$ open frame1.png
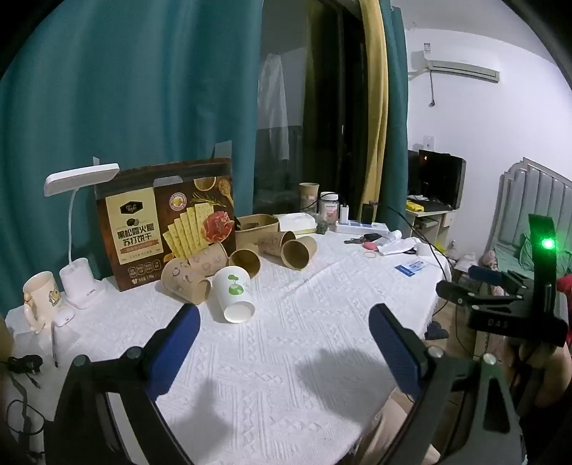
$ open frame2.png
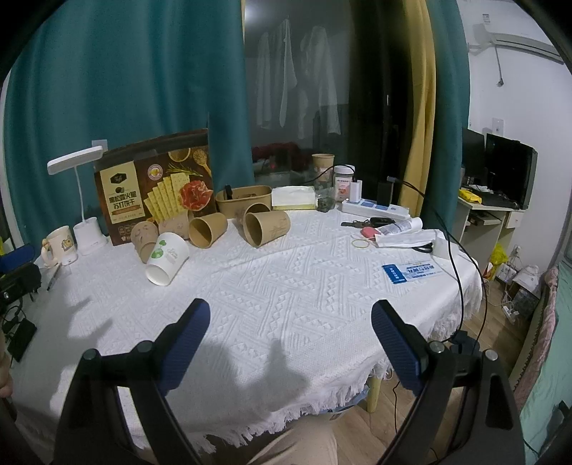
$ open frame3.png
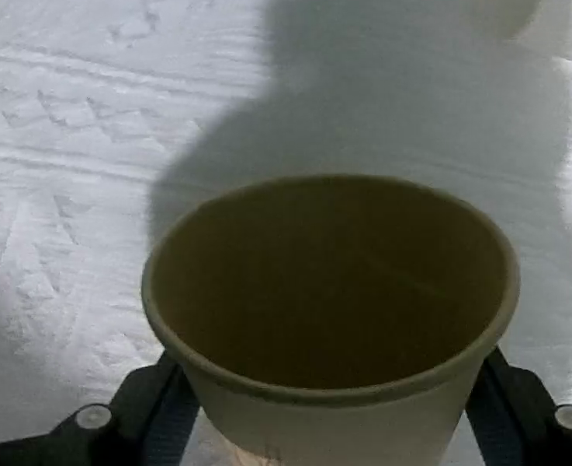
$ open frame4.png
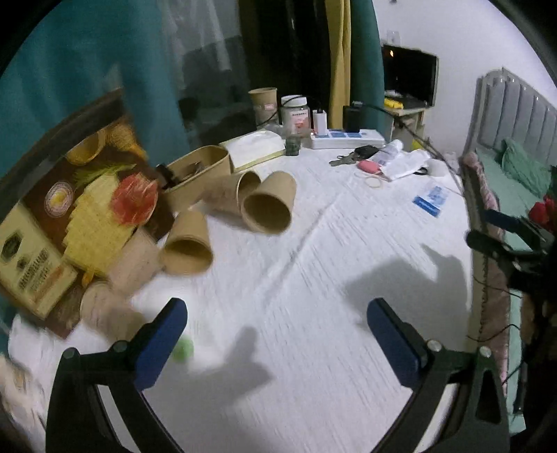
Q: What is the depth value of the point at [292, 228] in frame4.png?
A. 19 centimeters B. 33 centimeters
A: B
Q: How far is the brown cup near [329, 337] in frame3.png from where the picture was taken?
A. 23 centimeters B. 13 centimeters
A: B
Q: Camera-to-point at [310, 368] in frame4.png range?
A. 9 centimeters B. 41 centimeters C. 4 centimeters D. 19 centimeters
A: D
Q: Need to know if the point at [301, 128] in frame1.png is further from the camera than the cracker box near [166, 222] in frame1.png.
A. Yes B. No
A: A
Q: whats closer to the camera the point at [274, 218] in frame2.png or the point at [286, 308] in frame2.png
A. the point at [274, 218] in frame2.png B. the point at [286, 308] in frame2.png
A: B
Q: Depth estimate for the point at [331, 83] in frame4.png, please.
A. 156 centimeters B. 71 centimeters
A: B
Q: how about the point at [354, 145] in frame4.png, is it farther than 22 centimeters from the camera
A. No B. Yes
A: B
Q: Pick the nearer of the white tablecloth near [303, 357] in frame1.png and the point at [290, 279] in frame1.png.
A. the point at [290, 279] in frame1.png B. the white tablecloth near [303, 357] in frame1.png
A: B
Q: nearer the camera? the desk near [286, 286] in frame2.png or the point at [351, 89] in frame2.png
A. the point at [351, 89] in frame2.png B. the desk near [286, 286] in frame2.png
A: B
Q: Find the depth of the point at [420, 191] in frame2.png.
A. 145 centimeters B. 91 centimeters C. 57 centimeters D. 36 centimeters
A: B
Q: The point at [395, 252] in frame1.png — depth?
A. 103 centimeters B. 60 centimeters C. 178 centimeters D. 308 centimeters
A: B
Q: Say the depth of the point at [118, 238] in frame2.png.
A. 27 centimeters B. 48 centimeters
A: B
